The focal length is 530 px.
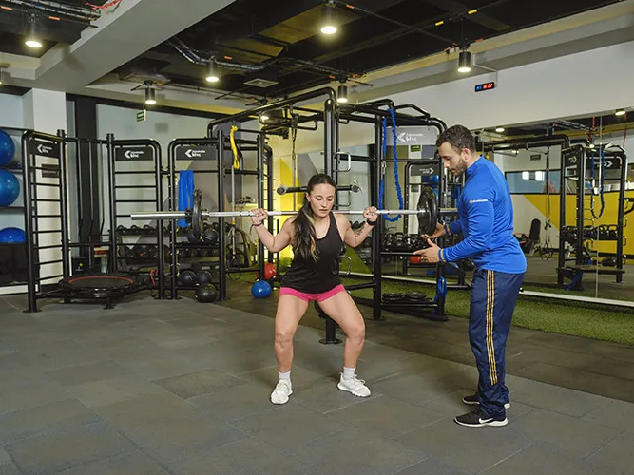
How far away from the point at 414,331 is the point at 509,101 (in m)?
2.91

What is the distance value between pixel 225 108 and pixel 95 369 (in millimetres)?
6031

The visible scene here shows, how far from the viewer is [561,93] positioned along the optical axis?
520 centimetres

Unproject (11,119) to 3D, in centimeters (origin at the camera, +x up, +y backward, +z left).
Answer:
(152, -684, 391)

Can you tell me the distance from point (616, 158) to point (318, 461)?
4.35 meters

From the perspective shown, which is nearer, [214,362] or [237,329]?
[214,362]

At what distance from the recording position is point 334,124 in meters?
3.95

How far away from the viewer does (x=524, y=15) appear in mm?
4655

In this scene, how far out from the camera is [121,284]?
5.64 m

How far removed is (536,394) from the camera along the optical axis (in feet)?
9.03

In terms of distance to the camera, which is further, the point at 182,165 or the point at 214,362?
the point at 182,165

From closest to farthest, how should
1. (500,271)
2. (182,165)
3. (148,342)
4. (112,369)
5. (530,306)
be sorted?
(500,271) → (112,369) → (148,342) → (530,306) → (182,165)

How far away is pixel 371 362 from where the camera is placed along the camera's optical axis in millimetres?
3387

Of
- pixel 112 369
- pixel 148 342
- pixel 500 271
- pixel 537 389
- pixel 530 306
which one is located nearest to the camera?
pixel 500 271

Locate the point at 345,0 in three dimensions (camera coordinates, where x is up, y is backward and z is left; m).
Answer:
(1.94, -4.30, -0.23)

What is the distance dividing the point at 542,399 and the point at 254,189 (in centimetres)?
715

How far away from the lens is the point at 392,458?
2.05 metres

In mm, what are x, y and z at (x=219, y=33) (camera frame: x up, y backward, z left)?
(2038, -5283, 977)

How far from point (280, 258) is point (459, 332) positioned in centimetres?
538

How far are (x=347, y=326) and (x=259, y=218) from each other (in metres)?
0.71

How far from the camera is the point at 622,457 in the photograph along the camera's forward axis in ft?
6.62

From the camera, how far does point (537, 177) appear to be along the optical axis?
5.56 meters

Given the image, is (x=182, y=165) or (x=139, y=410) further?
(x=182, y=165)
